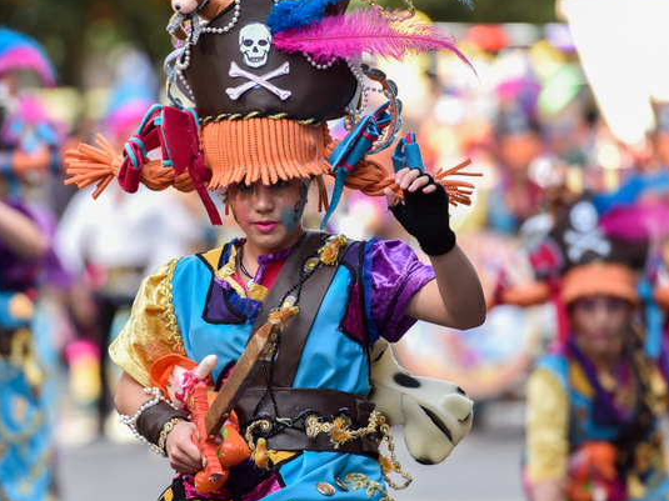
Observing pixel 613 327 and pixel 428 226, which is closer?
pixel 428 226

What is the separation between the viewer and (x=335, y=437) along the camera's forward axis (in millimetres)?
7836

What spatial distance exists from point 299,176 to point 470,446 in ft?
60.3

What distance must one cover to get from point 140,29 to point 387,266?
165 ft

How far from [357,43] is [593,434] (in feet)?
12.9

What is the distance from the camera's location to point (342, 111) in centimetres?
838

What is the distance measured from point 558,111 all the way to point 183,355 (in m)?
24.7

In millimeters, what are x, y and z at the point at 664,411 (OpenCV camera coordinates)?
(1083, 529, 12174)

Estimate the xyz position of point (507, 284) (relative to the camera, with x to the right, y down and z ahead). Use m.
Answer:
(0.59, 0.12, 12.73)

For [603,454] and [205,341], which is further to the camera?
[603,454]

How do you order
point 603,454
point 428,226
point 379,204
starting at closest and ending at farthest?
1. point 428,226
2. point 603,454
3. point 379,204

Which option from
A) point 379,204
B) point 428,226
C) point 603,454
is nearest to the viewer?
point 428,226

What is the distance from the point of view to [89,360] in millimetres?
33231

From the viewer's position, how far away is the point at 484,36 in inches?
1494

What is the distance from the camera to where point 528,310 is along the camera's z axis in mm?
28142

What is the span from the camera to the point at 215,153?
8212mm

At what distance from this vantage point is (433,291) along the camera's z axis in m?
7.83

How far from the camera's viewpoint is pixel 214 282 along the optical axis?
8246mm

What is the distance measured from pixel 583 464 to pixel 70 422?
1801cm

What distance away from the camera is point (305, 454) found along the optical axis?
25.6ft

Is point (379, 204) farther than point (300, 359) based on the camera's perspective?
Yes

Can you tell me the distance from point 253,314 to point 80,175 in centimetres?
77

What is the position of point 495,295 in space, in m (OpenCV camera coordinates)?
(0.55, 0.15, 12.72)
